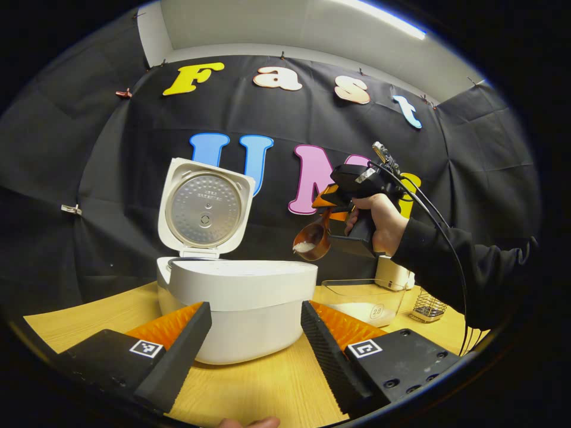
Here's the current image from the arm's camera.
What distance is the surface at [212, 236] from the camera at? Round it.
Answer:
46 cm.
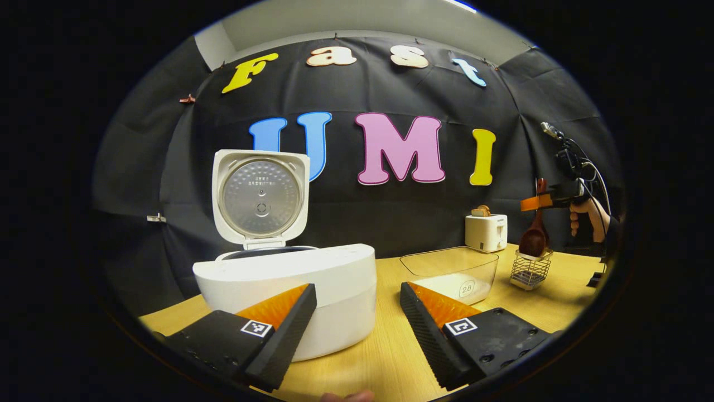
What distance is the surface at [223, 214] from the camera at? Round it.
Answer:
31 cm.
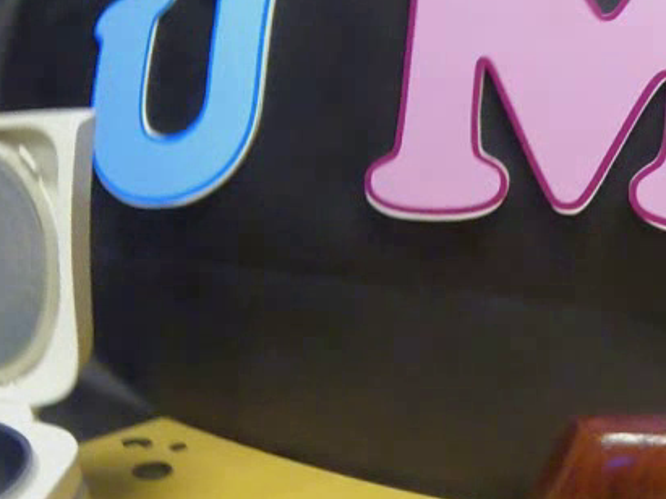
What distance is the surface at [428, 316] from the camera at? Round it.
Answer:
44 cm.
